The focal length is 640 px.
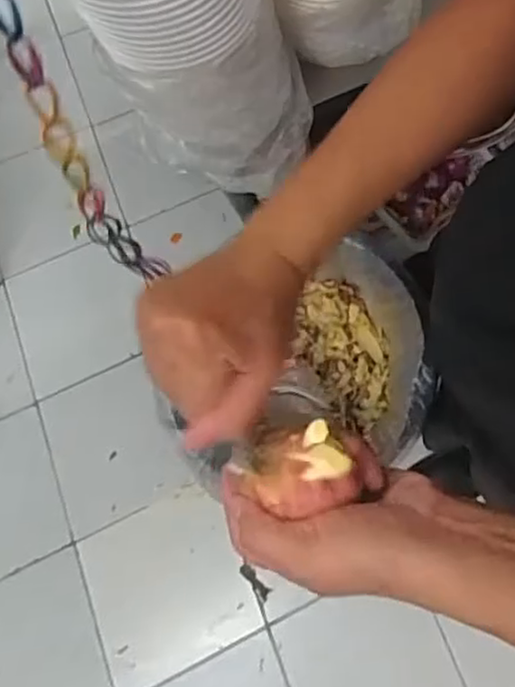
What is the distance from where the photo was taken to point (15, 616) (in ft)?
5.16

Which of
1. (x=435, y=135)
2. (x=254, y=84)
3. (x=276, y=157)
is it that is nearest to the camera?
(x=435, y=135)

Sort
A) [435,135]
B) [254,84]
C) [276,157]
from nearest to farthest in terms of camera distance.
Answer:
[435,135] → [254,84] → [276,157]

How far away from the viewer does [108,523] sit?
5.051 feet

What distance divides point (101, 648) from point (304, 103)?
1255mm

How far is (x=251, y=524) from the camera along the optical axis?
15.54 inches

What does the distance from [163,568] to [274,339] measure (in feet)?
4.00

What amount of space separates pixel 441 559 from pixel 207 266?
20.2 centimetres

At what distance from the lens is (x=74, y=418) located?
158.5cm

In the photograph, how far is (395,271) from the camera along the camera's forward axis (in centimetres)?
90.3

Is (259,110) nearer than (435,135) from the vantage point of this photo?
No

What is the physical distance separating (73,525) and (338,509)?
4.197 feet

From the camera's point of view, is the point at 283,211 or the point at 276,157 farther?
the point at 276,157

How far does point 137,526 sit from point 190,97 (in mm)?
1157

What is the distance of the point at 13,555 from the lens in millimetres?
1587

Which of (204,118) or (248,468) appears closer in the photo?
(248,468)

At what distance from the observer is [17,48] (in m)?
0.36

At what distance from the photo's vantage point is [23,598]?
156.7 cm

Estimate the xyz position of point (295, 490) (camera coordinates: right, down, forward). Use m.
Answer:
(0.026, 0.074, 0.384)

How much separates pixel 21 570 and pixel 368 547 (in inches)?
53.62

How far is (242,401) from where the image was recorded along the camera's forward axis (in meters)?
0.37

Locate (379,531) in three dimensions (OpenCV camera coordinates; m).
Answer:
(0.067, 0.092, 0.360)

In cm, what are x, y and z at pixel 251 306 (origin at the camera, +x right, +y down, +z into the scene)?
(-0.1, -2.4, 37.3)
